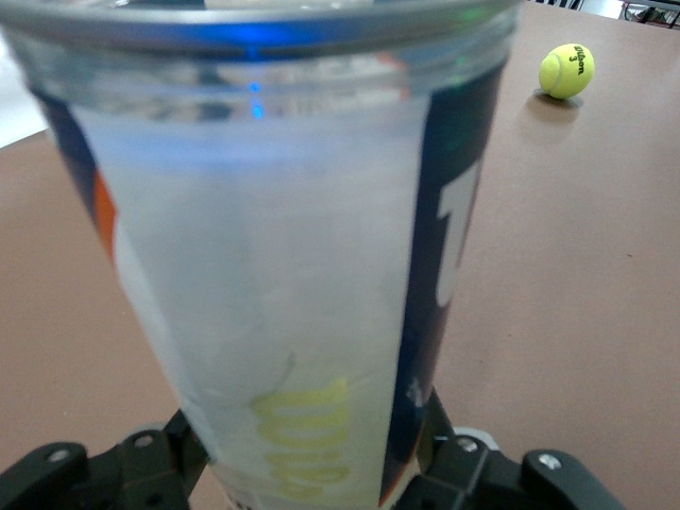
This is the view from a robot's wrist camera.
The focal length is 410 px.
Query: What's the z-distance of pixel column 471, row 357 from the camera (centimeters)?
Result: About 26.8 centimeters.
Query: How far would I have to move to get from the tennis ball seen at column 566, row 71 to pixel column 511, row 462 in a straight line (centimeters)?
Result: About 58.6 centimeters.
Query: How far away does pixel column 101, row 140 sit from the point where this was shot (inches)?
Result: About 2.9 inches.
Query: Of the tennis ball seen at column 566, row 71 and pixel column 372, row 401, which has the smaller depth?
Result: Pixel column 372, row 401.
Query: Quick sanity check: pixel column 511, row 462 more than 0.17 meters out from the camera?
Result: No.
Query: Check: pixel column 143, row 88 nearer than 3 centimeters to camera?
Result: No.
